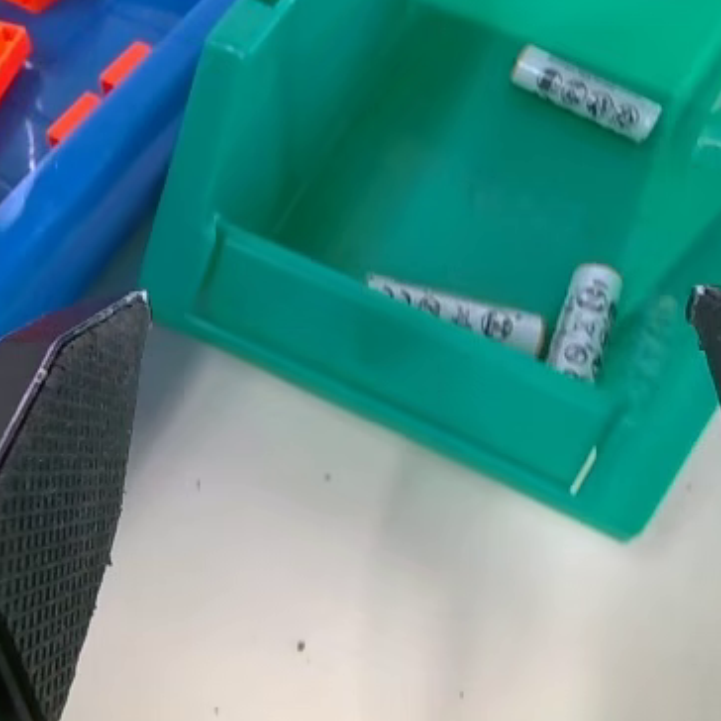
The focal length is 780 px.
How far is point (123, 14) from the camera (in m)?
0.260
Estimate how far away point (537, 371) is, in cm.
16.7
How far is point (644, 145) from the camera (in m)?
0.251
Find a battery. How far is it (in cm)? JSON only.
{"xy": [541, 74], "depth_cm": 24.9}
